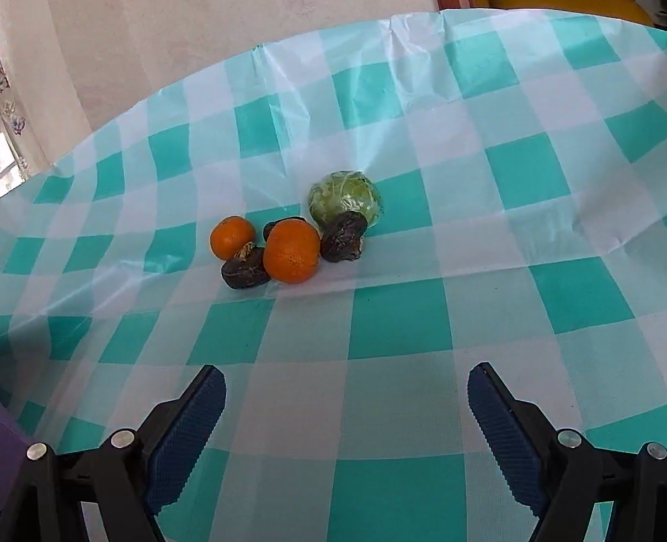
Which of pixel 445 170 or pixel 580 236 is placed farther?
pixel 445 170

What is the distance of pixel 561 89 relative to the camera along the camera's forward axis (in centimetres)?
21.4

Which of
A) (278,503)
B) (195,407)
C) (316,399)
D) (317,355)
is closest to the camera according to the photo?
(195,407)

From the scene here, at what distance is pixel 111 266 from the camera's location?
0.306 m

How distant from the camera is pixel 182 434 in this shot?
0.254ft

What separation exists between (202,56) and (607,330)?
921mm

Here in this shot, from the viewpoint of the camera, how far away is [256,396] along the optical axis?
179 millimetres

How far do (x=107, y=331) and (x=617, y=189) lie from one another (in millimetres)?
449

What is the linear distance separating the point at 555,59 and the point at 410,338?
28.0cm

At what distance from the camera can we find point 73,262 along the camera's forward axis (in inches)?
12.17

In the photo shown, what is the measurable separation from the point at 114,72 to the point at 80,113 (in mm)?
153

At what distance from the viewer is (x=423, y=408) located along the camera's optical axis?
0.479 ft

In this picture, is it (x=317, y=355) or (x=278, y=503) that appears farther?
(x=317, y=355)

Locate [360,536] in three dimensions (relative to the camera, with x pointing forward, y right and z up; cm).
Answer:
(10.7, 1.0, -10.7)

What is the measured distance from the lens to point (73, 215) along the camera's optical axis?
1.140 ft

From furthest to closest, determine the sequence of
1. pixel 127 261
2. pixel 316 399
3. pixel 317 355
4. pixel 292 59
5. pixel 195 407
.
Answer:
1. pixel 127 261
2. pixel 292 59
3. pixel 317 355
4. pixel 316 399
5. pixel 195 407

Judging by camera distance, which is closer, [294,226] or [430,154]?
[294,226]

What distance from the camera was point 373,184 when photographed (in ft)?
0.955

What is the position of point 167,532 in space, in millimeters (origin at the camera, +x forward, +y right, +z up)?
(121, -87, -133)

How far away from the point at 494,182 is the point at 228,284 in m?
0.221

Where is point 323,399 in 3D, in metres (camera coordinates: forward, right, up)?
(0.166, -0.005, -0.066)

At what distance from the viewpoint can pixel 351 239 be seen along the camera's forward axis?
235 mm
